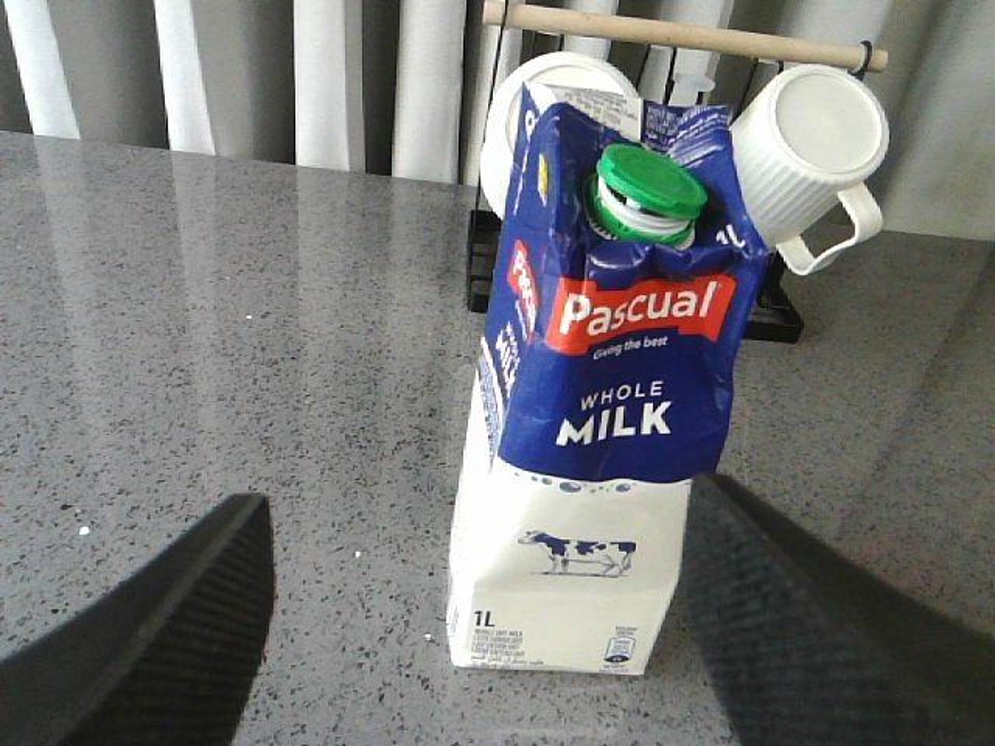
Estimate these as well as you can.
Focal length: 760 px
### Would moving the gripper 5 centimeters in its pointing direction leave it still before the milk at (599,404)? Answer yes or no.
Yes

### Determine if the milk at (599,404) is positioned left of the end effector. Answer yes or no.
No

